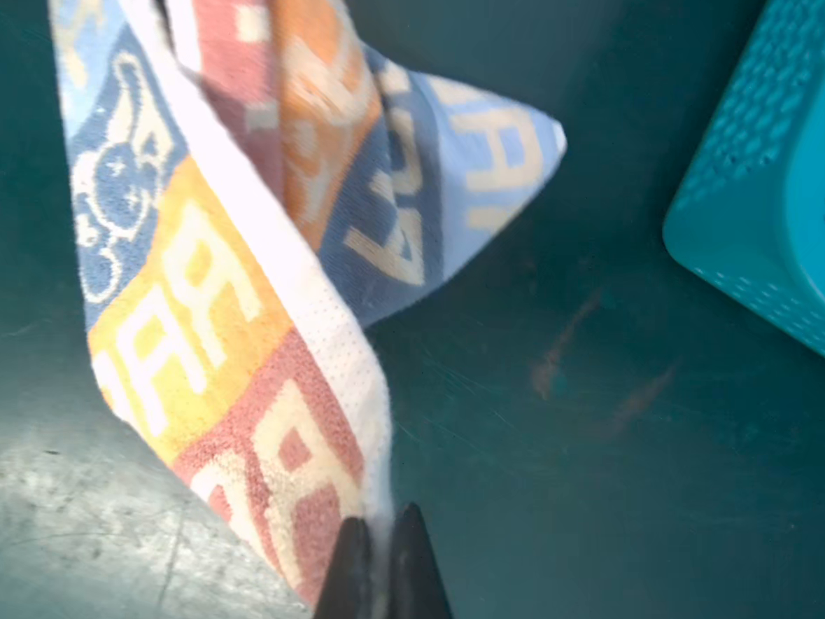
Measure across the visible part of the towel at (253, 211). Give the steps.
Physical size ≈ 16.4 cm
Edge pixels: (98, 384), (390, 60)
Apparent size = √((390 - 98)² + (384 - 60)²) = 436 px
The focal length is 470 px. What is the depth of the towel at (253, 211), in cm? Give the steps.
Depth = focal length · physical size / apparent size = 470 · 16.4 / 436 = 17.7 cm
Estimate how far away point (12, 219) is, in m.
0.211
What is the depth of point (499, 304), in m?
0.231
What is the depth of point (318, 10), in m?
0.155
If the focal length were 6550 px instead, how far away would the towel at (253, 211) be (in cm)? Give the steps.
Depth = focal length · physical size / apparent size = 6550 · 16.4 / 436 = 246.4 cm
